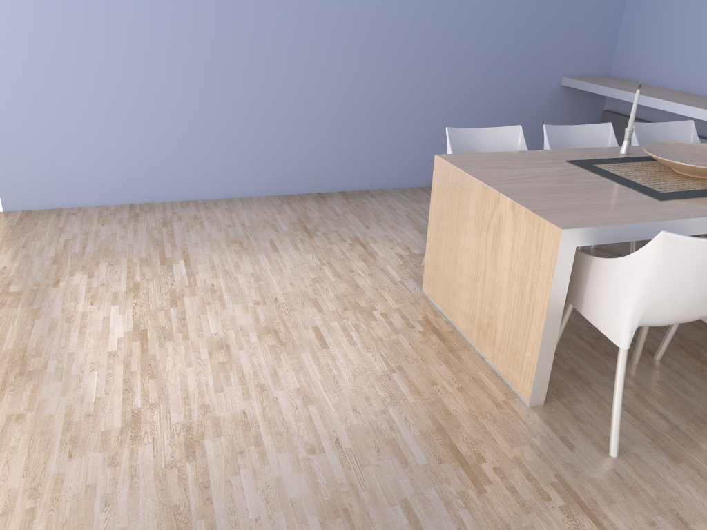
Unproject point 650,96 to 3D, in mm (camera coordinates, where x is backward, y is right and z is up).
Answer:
(-4022, 1952, 1104)

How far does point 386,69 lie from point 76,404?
3.15 meters

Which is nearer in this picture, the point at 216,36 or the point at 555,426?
the point at 555,426

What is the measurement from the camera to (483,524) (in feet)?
5.88

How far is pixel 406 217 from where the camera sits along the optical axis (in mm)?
4199

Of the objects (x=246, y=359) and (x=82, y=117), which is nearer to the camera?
(x=246, y=359)

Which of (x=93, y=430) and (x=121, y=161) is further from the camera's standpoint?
(x=121, y=161)

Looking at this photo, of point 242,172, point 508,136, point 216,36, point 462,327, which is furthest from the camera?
point 242,172

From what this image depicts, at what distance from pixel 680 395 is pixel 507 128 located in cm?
156

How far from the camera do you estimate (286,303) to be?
2.99m

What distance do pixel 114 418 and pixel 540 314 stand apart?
1552mm

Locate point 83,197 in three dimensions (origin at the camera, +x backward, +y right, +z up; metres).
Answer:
(-4.11, -1.81, 0.45)

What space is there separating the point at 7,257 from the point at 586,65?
171 inches

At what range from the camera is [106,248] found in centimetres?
351

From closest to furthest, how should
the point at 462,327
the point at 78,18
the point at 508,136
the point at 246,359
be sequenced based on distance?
the point at 246,359 → the point at 462,327 → the point at 508,136 → the point at 78,18

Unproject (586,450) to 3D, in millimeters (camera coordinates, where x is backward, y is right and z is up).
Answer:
(-2104, 801, -637)

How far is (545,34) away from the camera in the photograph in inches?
184

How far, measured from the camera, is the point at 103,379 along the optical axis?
237 centimetres

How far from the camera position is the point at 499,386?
2.42 meters

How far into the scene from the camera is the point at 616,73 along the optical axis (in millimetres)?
4918

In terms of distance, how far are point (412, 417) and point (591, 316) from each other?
2.40 feet

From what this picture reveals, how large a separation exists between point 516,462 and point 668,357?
108cm

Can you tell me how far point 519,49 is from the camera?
464 centimetres
